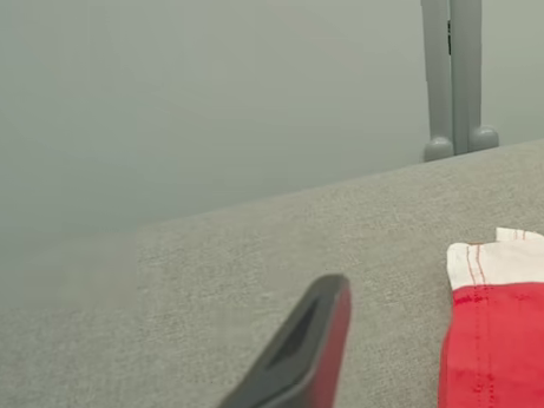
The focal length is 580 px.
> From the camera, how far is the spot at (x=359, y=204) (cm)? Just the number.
39.8
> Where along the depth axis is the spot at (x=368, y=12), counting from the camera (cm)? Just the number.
65.4
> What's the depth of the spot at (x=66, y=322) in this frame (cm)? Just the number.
34.9
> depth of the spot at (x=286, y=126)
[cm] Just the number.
70.7
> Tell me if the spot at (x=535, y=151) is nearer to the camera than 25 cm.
no
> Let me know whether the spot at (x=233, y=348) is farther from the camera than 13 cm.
yes
